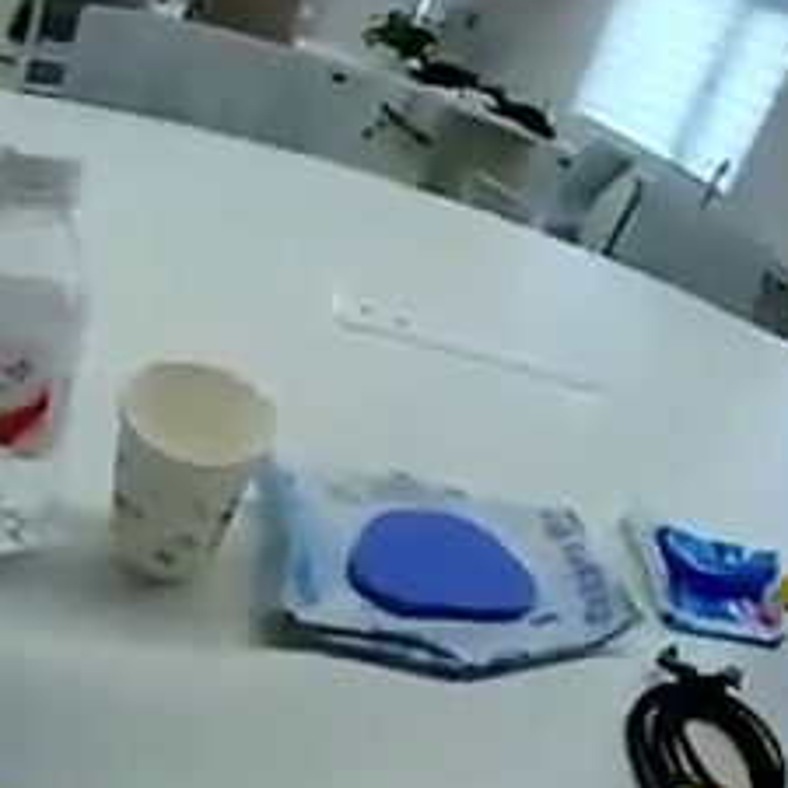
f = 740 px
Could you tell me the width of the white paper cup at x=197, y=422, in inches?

Best guess: 2.1 in.

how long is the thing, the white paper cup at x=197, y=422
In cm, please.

Estimated 9.3 cm.

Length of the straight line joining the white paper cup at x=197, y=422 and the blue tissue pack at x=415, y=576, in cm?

About 14.1 cm.

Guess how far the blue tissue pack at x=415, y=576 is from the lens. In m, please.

Close to 0.372 m.

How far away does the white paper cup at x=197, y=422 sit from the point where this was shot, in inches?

That's 11.5 in.

